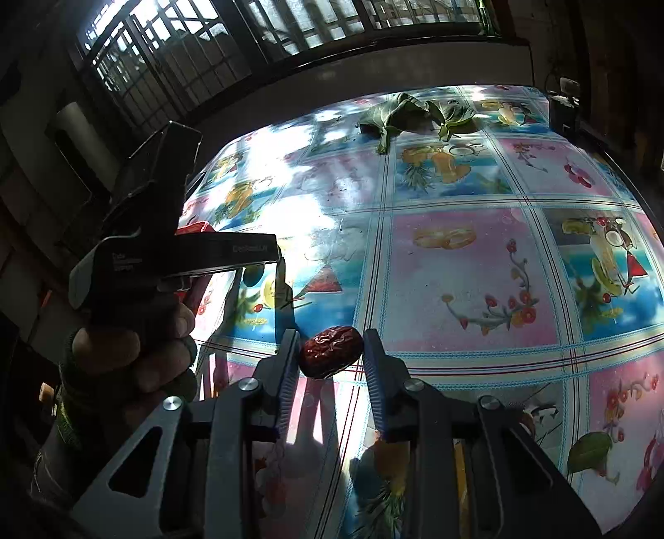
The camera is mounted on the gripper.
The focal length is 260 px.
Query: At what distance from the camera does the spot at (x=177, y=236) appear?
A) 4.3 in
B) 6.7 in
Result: A) 4.3 in
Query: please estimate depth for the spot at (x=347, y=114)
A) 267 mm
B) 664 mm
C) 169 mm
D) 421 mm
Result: D) 421 mm
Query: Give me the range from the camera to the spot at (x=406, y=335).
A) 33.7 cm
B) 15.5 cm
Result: B) 15.5 cm
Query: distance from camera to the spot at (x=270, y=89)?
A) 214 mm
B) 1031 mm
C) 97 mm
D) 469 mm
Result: B) 1031 mm
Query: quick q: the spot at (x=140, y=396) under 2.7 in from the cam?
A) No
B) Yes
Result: A) No
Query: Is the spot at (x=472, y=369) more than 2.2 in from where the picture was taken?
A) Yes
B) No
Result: A) Yes
